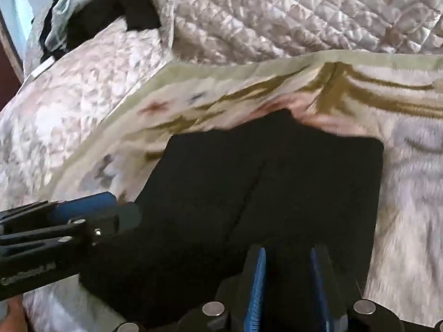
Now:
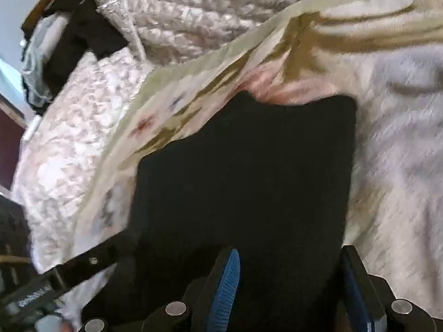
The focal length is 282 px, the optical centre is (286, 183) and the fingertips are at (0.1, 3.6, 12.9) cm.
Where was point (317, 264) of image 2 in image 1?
[345, 259]
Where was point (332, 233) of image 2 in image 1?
[363, 232]
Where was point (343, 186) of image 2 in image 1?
[373, 202]
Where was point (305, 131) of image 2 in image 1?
[344, 154]
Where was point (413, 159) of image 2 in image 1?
[421, 193]
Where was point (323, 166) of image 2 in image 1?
[359, 182]
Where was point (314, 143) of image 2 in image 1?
[351, 165]
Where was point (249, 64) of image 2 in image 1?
[283, 88]
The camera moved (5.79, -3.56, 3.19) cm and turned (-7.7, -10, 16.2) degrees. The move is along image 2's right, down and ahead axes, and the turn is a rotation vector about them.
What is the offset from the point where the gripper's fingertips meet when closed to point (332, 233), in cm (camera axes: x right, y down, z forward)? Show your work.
In image 1: (363, 232)
Lens distortion: small
Corrected for the turn = (363, 232) rotated by (7.7, 10, -16.2) degrees = (424, 164)
Disparity in x = 424 - 332 = 92 px
Pixels from centre = 424 - 286 = 138 px
Depth = (focal length * move right - pixels from centre * move ahead) / disparity = (282 * 5.79 - 138 * 3.19) / 92 = (1632.78 - 440.22) / 92 = 1192.56 / 92 = 13.0 cm
Right of the camera = (x - centre x) * depth / focal length = (332 - 286) * 13.0 / 282 = 2.1 cm
Down from the camera = (y - centre y) * depth / focal length = (233 - 183) * 13.0 / 282 = 2.3 cm
Offset = (right, down, depth) - fingertips = (2.1, 2.3, 13.0) - (0.1, 3.6, 12.9) = (2.0, -1.3, 0.1) cm
Between the fingers? maybe
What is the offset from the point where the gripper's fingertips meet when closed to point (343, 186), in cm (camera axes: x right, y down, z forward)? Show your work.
In image 1: (373, 202)
Lens distortion: small
Corrected for the turn = (373, 202) rotated by (7.7, 10, -16.2) degrees = (427, 130)
Disparity in x = 427 - 343 = 84 px
Pixels from centre = 427 - 286 = 141 px
Depth = (focal length * move right - pixels from centre * move ahead) / disparity = (282 * 5.79 - 141 * 3.19) / 84 = (1632.78 - 449.79) / 84 = 1182.99 / 84 = 14.1 cm
Right of the camera = (x - centre x) * depth / focal length = (343 - 286) * 14.1 / 282 = 2.8 cm
Down from the camera = (y - centre y) * depth / focal length = (186 - 183) * 14.1 / 282 = 0.1 cm
Offset = (right, down, depth) - fingertips = (2.8, 0.1, 14.1) - (0.1, 3.6, 12.9) = (2.7, -3.5, 1.2) cm
Between the fingers? no
